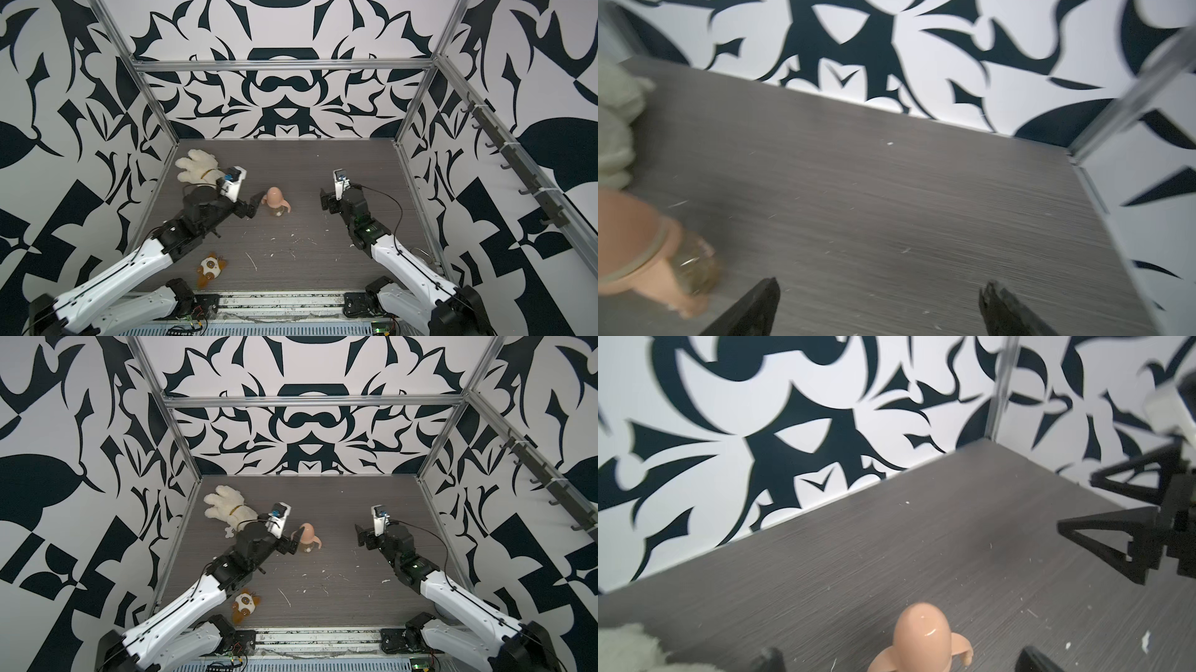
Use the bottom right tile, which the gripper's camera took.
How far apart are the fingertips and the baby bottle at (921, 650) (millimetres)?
143 mm.
